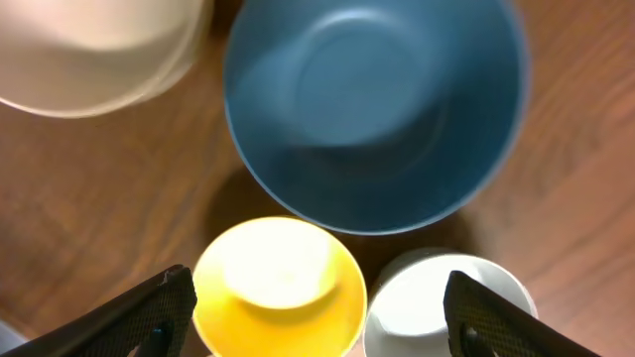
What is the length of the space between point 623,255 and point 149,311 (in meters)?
0.342

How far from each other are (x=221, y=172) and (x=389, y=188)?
12.8 cm

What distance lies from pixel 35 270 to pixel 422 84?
0.343 meters

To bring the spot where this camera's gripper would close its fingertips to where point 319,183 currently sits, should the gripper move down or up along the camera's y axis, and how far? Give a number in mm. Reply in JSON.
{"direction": "up", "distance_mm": 30}

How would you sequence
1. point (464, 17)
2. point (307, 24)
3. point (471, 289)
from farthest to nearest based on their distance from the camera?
point (307, 24), point (464, 17), point (471, 289)

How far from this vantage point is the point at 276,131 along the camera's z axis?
0.744 feet

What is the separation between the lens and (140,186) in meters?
0.252

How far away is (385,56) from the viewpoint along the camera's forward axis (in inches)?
9.22

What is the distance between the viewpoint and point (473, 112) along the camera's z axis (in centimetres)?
20.8

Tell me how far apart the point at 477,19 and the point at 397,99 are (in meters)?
0.072

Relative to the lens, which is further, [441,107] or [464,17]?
[441,107]

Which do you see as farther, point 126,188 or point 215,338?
point 126,188

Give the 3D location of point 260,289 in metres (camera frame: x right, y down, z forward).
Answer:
(-0.044, 0.091, 0.261)

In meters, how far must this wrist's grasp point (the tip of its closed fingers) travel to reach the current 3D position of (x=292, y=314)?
0.186

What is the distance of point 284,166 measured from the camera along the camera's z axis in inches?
8.57

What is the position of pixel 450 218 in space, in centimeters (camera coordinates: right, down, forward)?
(10.8, 3.3, 25.3)

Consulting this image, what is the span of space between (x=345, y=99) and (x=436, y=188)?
92 mm

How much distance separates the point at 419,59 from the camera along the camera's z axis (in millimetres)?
233

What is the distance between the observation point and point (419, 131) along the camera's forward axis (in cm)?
24.1

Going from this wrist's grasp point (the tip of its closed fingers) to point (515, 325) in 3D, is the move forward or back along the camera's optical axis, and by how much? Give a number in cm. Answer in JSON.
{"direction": "back", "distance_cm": 3.2}

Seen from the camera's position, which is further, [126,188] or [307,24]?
[126,188]

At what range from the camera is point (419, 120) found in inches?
9.45

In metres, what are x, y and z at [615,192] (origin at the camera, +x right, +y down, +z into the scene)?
(0.235, 0.012, 0.249)

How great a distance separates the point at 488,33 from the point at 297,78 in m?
0.125

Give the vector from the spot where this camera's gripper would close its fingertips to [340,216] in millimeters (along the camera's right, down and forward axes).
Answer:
(16, -10, 105)

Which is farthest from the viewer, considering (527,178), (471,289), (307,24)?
(527,178)

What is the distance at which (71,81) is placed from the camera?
21.8cm
